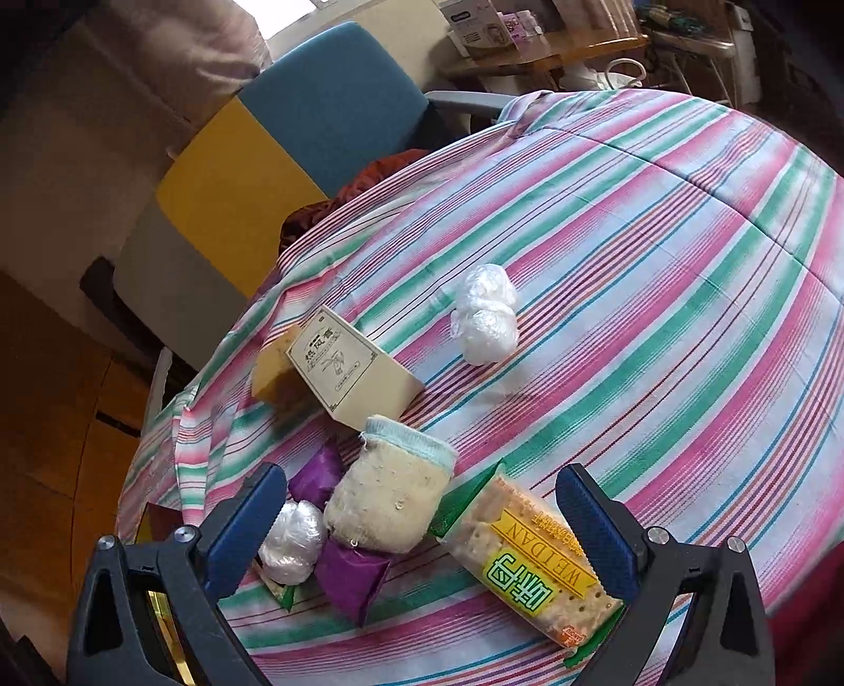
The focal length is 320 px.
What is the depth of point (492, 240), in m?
0.26
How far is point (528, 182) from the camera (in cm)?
27.0
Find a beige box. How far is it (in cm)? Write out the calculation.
Location: (353, 377)
Edge pixels: (324, 407), (374, 344)
Size in pixels = √((374 − 324)² + (407 − 344)²) = 80 px
Actual size ≈ 5.0 cm
Distance = focal length × actual size ÷ size in pixels = 320 × 5.0 ÷ 80 = 20.0 cm
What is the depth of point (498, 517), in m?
0.14
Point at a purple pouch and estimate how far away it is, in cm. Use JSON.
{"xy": [349, 577], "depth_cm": 14.8}
